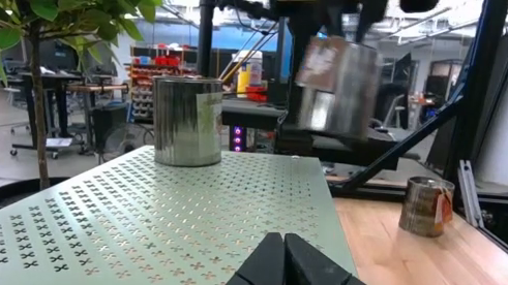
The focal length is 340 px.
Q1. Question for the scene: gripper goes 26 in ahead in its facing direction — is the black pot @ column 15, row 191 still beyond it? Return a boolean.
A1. false

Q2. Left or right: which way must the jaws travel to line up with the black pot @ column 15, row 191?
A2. left

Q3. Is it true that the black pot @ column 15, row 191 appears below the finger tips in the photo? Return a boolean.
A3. false

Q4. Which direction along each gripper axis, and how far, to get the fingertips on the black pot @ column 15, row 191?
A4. 12.4 in left, 3.6 in down, 11.7 in forward

